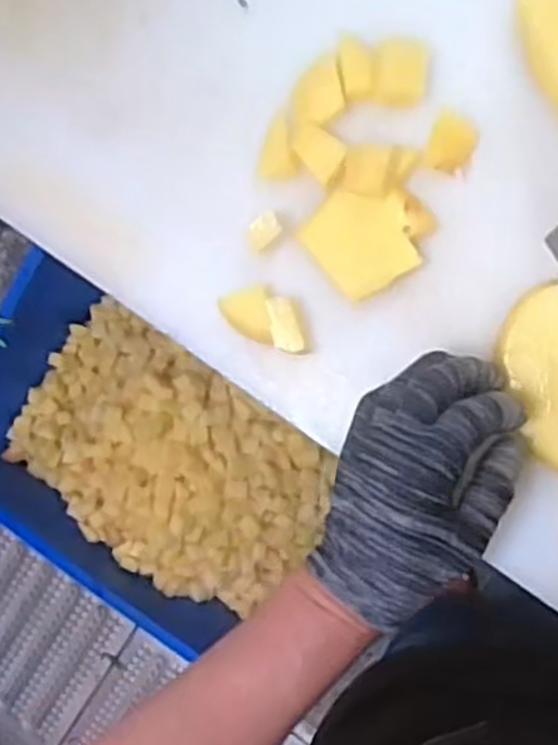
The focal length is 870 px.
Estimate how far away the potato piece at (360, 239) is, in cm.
46.3
